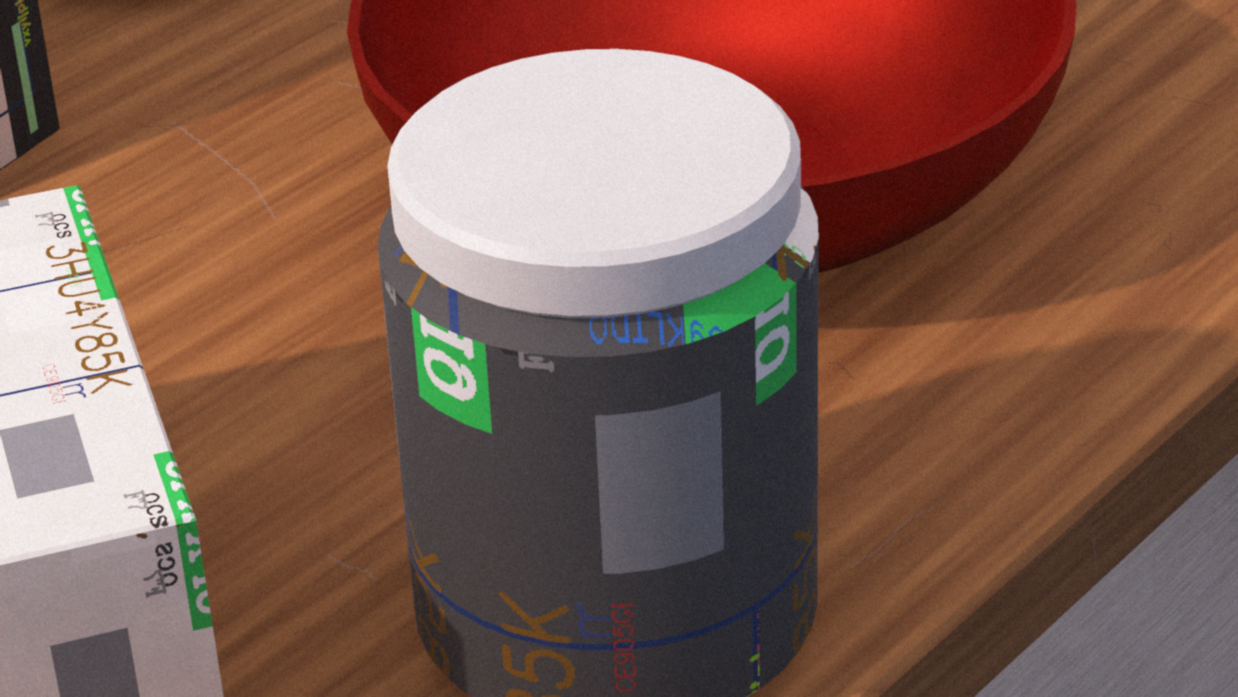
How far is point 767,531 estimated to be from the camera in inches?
22.83

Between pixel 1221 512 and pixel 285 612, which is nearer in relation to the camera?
pixel 285 612

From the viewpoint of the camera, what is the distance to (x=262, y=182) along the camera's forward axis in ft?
2.59

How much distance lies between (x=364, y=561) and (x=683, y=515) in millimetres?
114

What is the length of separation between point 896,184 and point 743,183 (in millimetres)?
136

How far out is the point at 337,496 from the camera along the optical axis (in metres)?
0.67

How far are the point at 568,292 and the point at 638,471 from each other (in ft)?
0.14

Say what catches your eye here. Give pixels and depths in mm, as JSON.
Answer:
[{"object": "jar", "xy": [605, 378], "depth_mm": 541}]

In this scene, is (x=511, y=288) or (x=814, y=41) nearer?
(x=511, y=288)

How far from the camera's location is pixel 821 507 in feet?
2.17

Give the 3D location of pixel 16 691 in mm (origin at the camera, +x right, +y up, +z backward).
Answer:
(-118, -67, -561)

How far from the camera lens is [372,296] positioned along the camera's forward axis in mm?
740

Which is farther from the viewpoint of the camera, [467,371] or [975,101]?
[975,101]

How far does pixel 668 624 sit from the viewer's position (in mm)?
578

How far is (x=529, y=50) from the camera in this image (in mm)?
808

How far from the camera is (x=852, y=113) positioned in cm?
79.7

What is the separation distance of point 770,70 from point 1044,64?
0.10 meters

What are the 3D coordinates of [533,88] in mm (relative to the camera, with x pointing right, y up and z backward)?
(-17, 53, -582)
